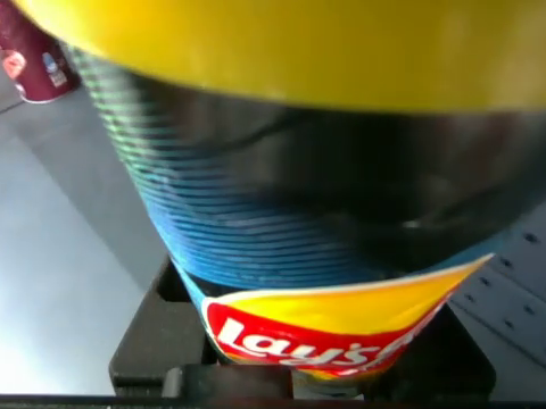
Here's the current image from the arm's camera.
Along the viewing direction, how far away is pixel (69, 241)?
Answer: 11.7 inches or so.
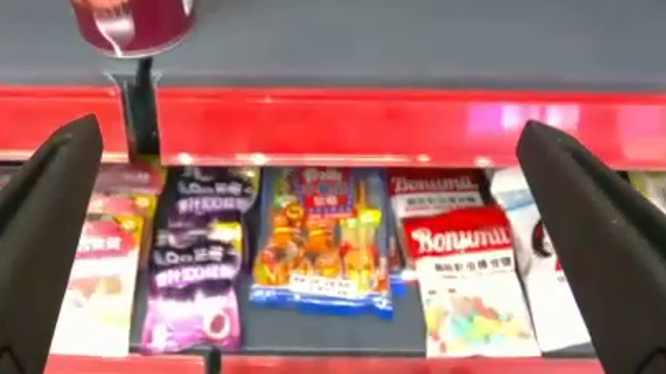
Along the viewing direction, how far away is the snack packets @ (315, 243)?
Answer: 25.7 inches or so.
